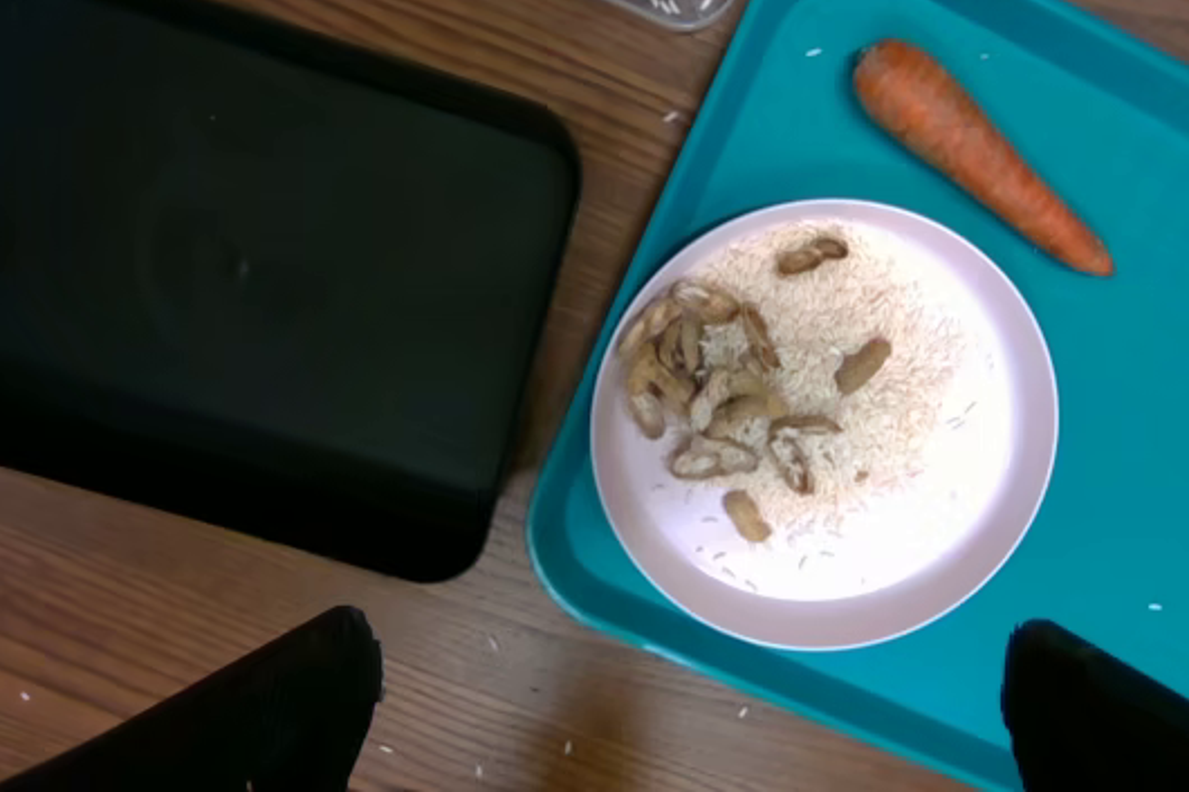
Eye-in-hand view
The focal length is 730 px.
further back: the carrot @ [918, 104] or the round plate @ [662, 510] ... the round plate
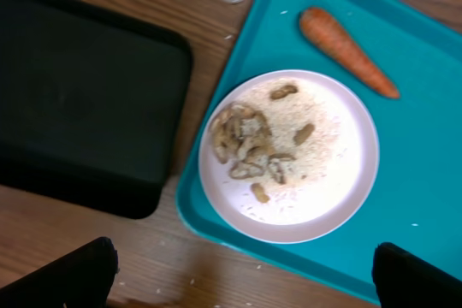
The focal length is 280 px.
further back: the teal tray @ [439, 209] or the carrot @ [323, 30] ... the teal tray
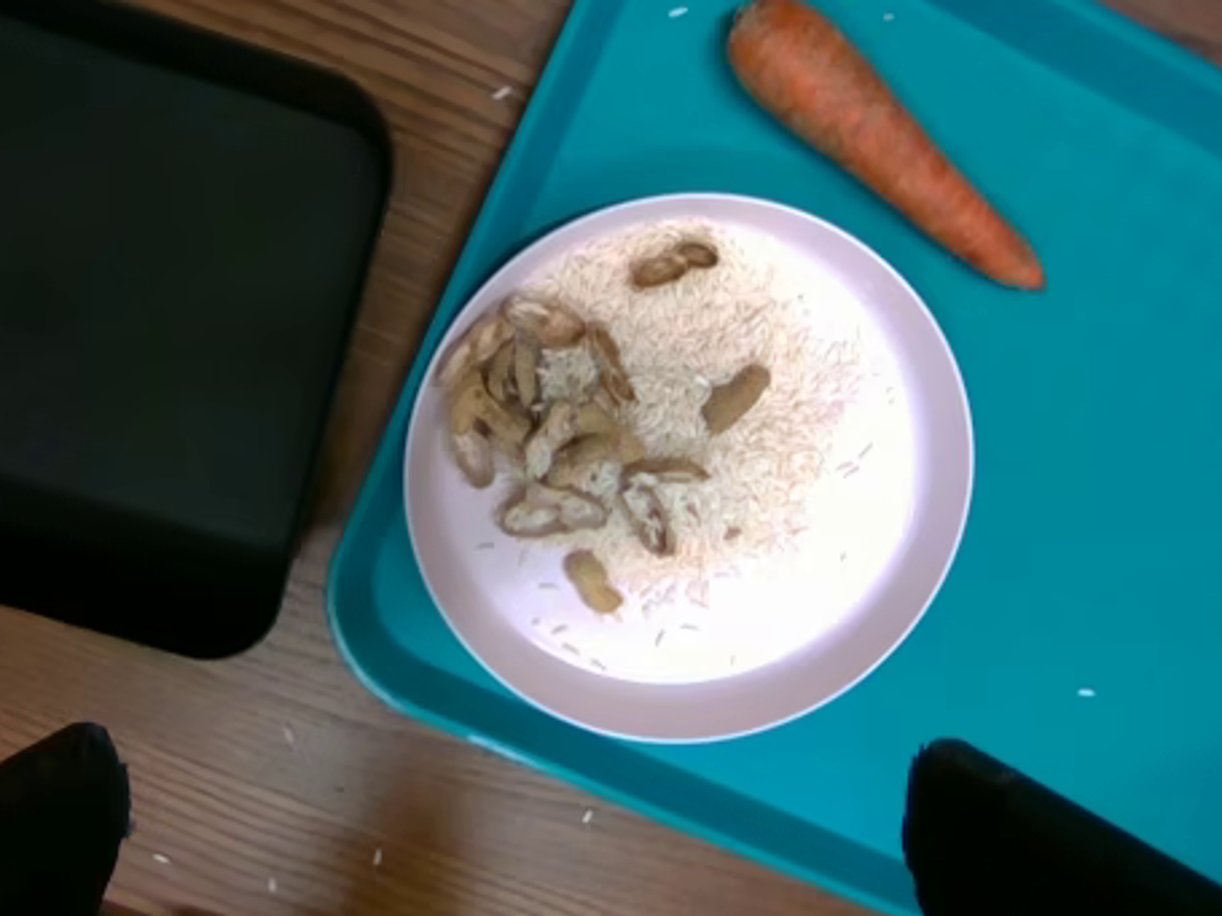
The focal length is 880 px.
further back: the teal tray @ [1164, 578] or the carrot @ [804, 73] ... the teal tray
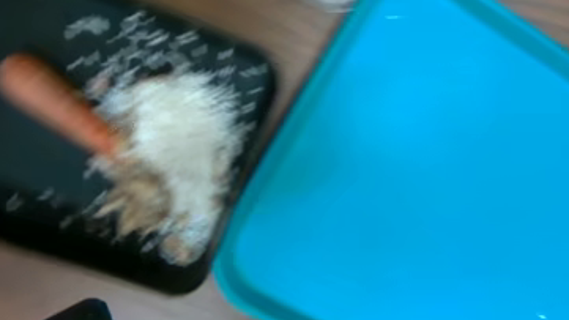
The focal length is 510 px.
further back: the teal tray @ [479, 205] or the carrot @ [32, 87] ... the teal tray
